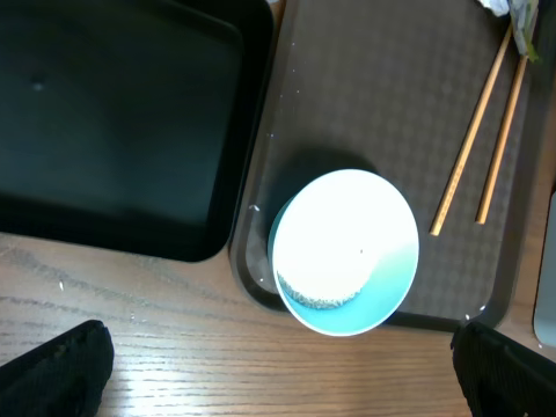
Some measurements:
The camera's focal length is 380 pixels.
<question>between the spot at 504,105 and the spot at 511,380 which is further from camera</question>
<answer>spot at 504,105</answer>
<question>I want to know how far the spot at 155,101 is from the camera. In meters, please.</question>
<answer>0.263</answer>
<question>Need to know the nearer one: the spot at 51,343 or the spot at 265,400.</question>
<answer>spot at 51,343</answer>
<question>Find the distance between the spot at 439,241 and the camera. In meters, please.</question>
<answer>0.356</answer>
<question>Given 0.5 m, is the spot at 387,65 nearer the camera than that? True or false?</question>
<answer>true</answer>
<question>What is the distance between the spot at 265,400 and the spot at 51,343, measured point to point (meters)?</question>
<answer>0.256</answer>
